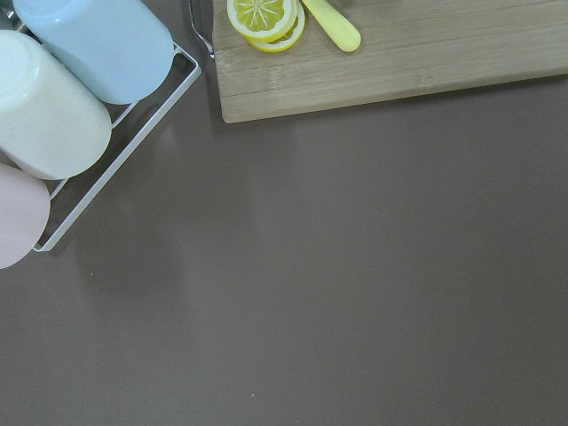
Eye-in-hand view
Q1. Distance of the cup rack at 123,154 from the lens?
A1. 15.3 in

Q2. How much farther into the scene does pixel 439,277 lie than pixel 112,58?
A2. 3.9 in

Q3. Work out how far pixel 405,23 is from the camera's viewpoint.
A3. 14.9 in

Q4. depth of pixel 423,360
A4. 14.8 in

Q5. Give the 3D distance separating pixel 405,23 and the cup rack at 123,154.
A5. 11.3 in

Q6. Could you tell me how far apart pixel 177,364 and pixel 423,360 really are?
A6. 8.9 in

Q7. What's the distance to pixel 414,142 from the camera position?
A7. 15.2 in

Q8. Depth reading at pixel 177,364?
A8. 15.0 in

